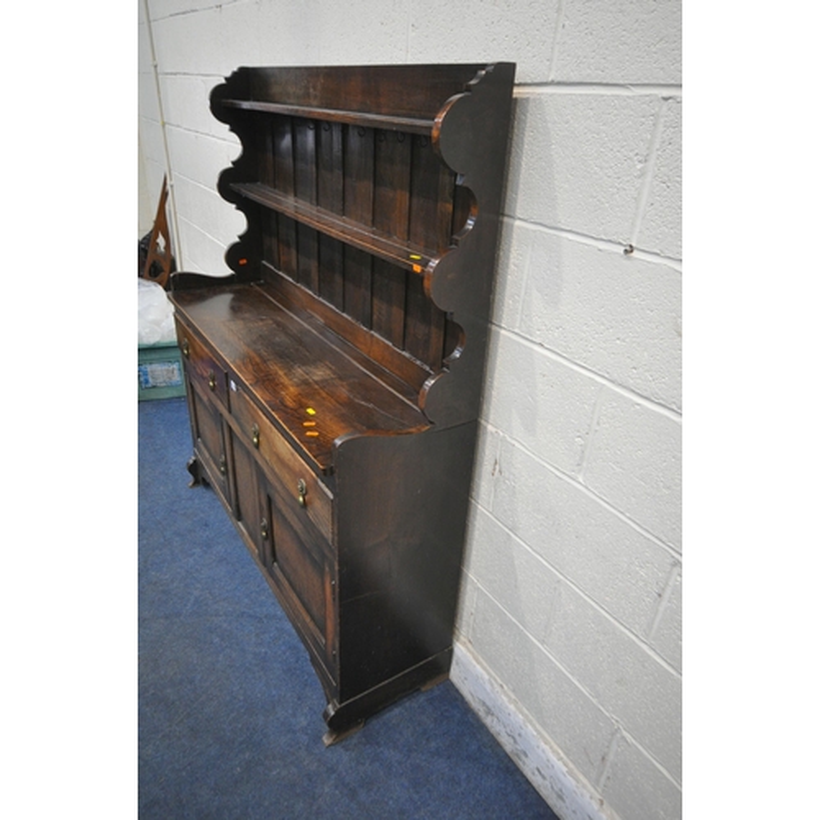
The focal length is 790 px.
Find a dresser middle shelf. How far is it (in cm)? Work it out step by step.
Pixel: (340, 227)
Edges: (232, 182), (428, 263)
Apparent span = √((428 - 232)² + (263 - 182)²) = 212 px
Real span ≈ 62.7 cm
Depth = focal length · real span / apparent span = 790 · 62.7 / 212 = 233.6 cm
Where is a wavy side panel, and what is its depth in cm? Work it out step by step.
Pixel: (476, 240)
Edges: (453, 423), (489, 66)
Apparent span = √((489 - 453)² + (423 - 66)²) = 359 px
Real span ≈ 90.4 cm
Depth = focal length · real span / apparent span = 790 · 90.4 / 359 = 198.9 cm
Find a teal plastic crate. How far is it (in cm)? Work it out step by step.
Pixel: (159, 371)
Edges: (159, 397), (161, 343)
Apparent span = √((161 - 159)² + (397 - 343)²) = 54 px
Real span ≈ 29.8 cm
Depth = focal length · real span / apparent span = 790 · 29.8 / 54 = 436.0 cm
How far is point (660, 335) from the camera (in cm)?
176.4
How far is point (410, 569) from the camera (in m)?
2.358
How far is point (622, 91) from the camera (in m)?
1.732
